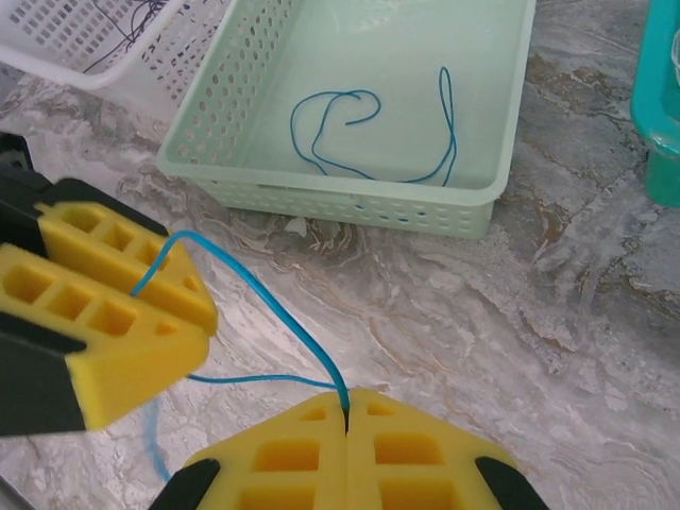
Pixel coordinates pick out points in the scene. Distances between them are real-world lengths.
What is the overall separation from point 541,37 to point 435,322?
272 mm

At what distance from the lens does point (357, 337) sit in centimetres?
30.5

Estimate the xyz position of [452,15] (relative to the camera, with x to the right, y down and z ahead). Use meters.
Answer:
(0.106, -0.231, 0.396)

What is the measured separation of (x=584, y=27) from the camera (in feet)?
1.159

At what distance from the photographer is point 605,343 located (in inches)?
10.19

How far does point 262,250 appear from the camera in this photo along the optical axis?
1.175 ft

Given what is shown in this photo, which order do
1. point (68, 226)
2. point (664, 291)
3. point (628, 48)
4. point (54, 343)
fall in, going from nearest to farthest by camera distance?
point (54, 343), point (68, 226), point (664, 291), point (628, 48)

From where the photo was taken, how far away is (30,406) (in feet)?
0.374

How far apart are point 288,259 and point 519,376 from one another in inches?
7.60

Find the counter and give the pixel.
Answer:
(551, 319)

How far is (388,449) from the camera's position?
0.071 m

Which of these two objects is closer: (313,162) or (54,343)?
(54,343)

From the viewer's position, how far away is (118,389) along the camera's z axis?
0.116m

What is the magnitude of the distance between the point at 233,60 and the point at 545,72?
0.272 metres

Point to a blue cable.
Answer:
(266, 293)

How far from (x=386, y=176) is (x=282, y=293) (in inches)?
5.10

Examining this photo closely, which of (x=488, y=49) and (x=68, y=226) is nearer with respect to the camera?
(x=68, y=226)

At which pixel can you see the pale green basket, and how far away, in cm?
[320,202], 30.8 cm

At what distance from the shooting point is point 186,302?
0.453 feet

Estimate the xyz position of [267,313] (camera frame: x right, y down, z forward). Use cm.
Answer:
(-6.0, 4.7, 33.4)
